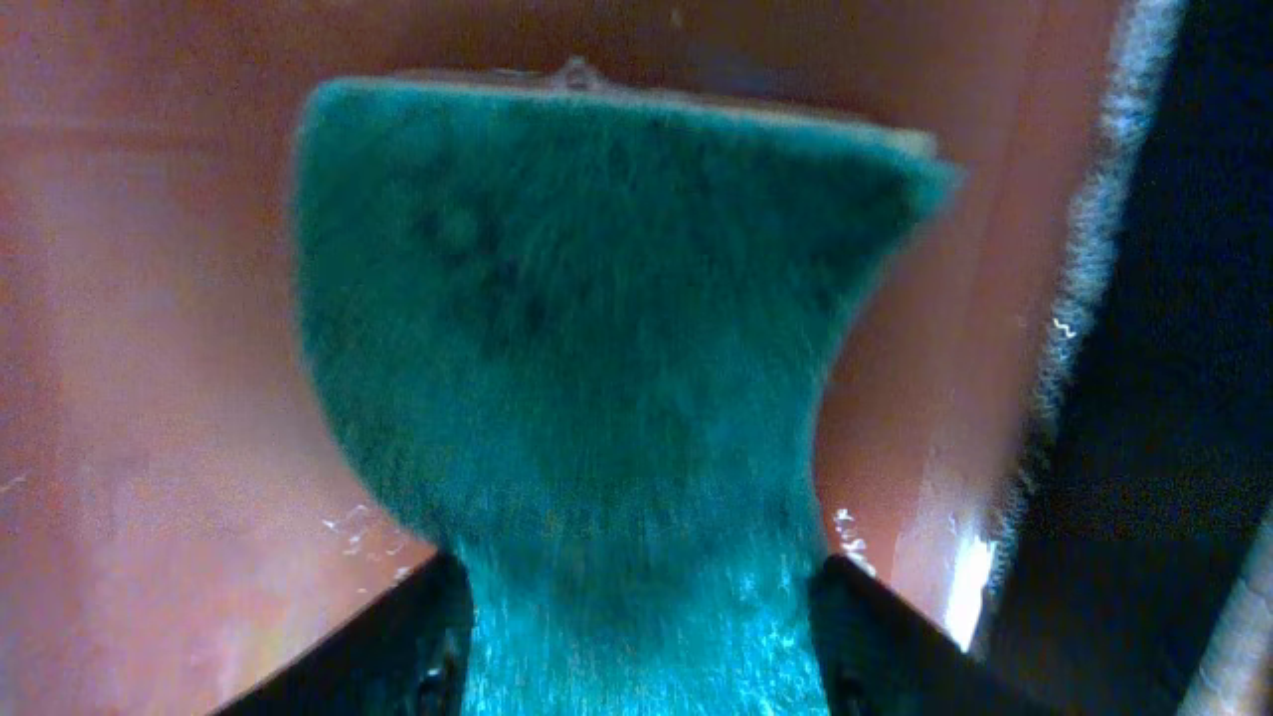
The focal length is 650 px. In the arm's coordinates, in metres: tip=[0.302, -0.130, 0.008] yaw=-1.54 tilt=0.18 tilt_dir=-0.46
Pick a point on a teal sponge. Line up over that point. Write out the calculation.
Teal sponge: pixel (595, 299)
Spot straight below the gripper: (632, 586)
Offset right in the image ~ -0.005 m
Offset up in the image ~ 0.044 m
Image right, in the arm's axes = (cos(yaw), sin(yaw)) = (cos(-1.54), sin(-1.54)) = (0.031, -1.000)
Image up, in the arm's axes = (-sin(yaw), cos(yaw)) = (1.000, 0.031)
Move = offset right * image right + offset up * image up = -0.005 * (0.031, -1.000) + 0.044 * (1.000, 0.031) = (0.044, 0.006) m
Target = tip + move = (0.302, -0.130) + (0.044, 0.006) = (0.346, -0.124) m
Length of the move = sqrt(0.044**2 + 0.006**2) = 0.044 m
Lined up before the move (within 0.02 m)? 0.044 >= 0.02, so no
